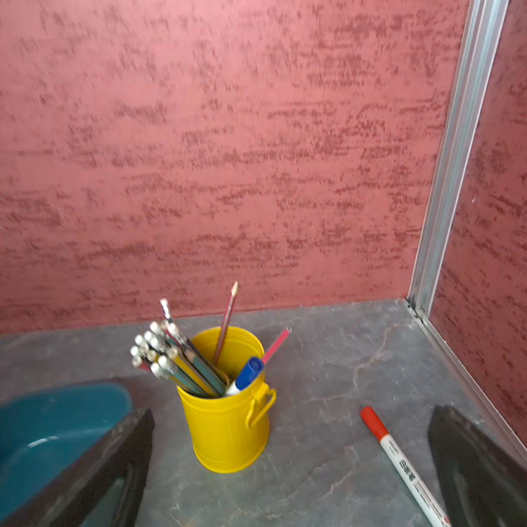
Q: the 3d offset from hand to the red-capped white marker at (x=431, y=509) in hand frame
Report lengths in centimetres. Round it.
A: 14 right, then 24 down, then 9 forward
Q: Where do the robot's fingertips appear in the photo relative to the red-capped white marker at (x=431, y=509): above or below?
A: above
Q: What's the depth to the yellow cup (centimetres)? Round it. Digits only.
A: 28
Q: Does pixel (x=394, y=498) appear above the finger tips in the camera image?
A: no
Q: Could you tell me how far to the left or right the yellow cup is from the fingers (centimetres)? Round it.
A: 6 left
